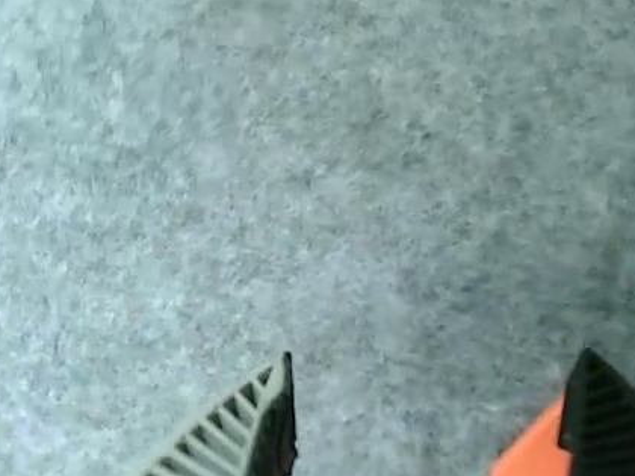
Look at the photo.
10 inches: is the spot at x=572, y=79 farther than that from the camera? No.
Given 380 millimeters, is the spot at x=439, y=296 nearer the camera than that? Yes.
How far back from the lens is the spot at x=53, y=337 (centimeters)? It's 19.9 centimeters away.
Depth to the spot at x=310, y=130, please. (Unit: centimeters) Depth: 18.1 centimeters.
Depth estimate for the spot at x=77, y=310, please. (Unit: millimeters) Around 198 millimeters.
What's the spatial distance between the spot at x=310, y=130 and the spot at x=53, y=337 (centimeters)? I'd say 9.4 centimeters.
